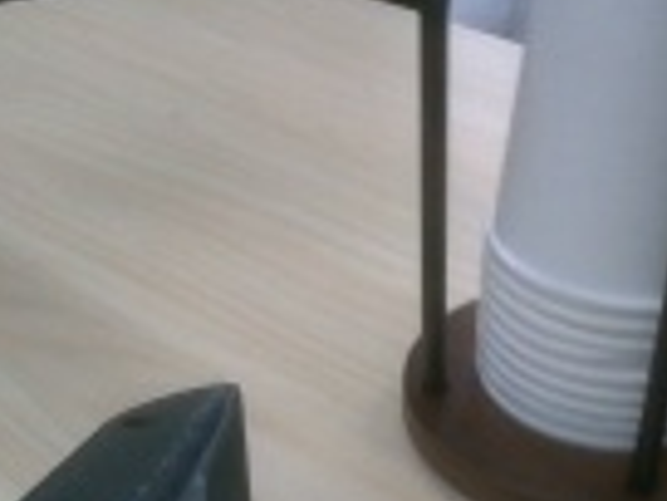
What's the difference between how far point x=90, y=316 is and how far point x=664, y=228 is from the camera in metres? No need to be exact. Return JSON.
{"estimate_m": 0.11}
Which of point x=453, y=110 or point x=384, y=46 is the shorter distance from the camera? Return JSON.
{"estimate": "point x=453, y=110"}
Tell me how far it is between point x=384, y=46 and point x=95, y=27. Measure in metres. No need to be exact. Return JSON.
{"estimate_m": 0.15}
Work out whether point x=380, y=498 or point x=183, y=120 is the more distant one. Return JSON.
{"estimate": "point x=183, y=120"}
